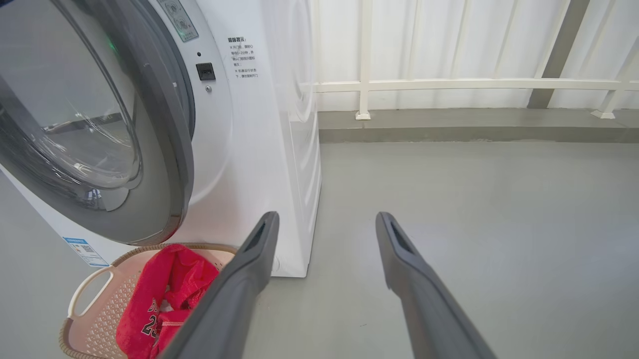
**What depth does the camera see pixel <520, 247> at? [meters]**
That's 0.576 m.

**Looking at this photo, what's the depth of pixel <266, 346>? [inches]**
Approximately 17.8 in.

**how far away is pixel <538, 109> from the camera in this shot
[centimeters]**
It's about 111.9 cm away.

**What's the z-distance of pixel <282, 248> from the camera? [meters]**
Estimated at 0.482 m.

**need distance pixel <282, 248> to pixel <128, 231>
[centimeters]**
About 25.9 cm apart.

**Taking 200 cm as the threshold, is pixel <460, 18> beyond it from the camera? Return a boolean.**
false

